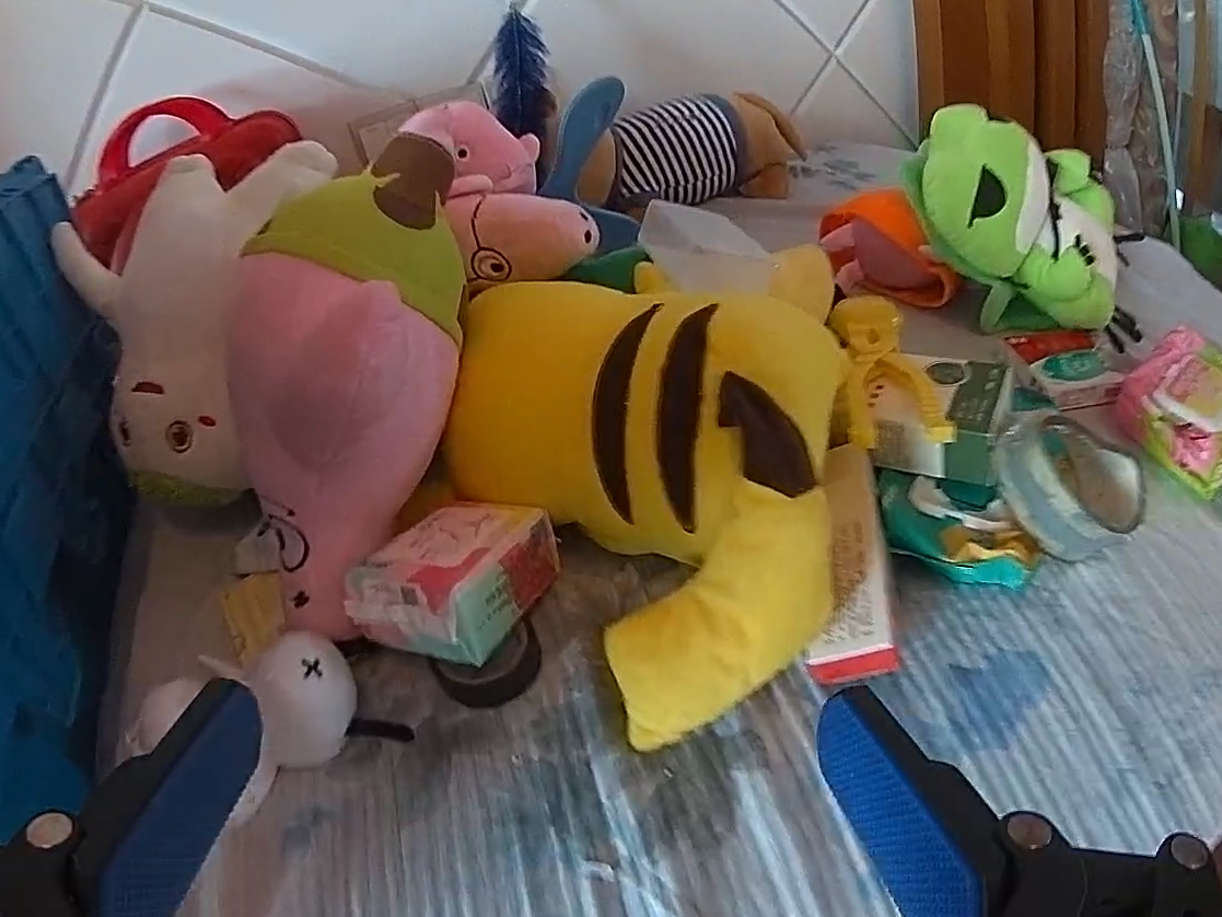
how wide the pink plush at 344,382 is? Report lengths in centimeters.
9.1 centimeters
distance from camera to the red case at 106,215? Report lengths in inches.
22.0 inches
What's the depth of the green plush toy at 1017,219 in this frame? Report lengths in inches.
14.1 inches
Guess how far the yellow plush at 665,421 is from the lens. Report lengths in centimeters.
28.4 centimeters
